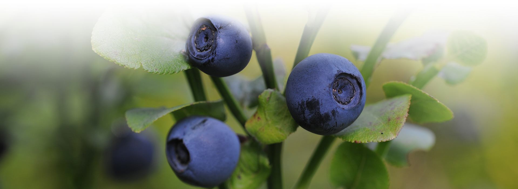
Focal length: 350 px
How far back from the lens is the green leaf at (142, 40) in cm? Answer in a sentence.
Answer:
Measured from the camera, the green leaf at (142, 40) is 3.9 cm away.
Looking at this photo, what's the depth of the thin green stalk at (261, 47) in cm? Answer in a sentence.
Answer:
The camera depth at the thin green stalk at (261, 47) is 4.0 cm.
